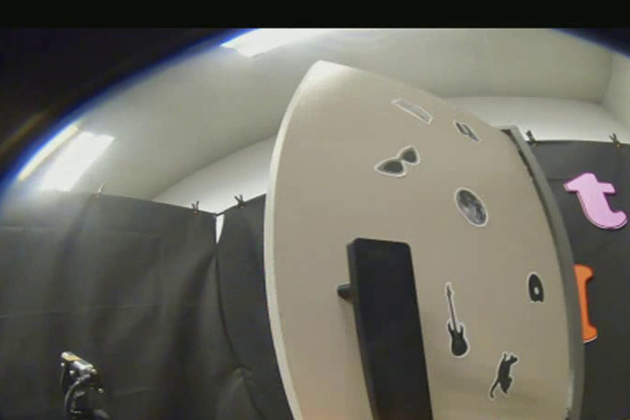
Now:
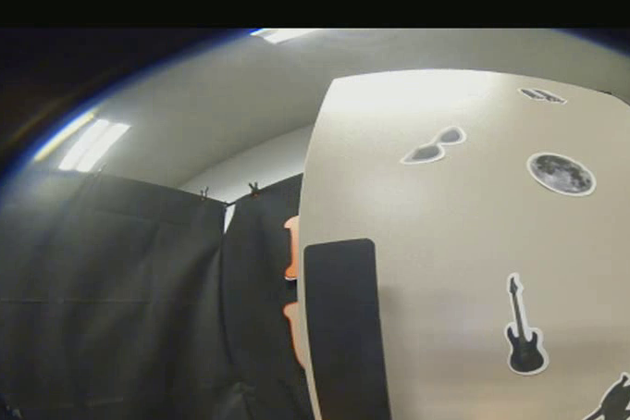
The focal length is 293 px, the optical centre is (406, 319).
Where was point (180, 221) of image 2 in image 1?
[179, 233]
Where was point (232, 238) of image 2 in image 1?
[225, 246]
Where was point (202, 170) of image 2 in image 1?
[188, 170]
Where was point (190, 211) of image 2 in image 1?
[186, 223]
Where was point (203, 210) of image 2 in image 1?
[197, 221]
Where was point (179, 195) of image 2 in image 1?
[170, 209]
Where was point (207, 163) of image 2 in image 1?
[193, 163]
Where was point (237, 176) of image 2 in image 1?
[223, 176]
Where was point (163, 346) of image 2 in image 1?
[170, 344]
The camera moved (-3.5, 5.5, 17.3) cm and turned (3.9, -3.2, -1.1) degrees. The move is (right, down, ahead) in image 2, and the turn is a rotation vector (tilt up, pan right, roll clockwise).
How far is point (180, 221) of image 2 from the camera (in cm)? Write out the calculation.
In image 1: (179, 233)
Lens distortion: too large to triangulate
Estimated depth ~ 88.0 cm
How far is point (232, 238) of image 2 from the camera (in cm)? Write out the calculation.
In image 1: (225, 246)
Lens distortion: too large to triangulate
Estimated depth ~ 113.6 cm
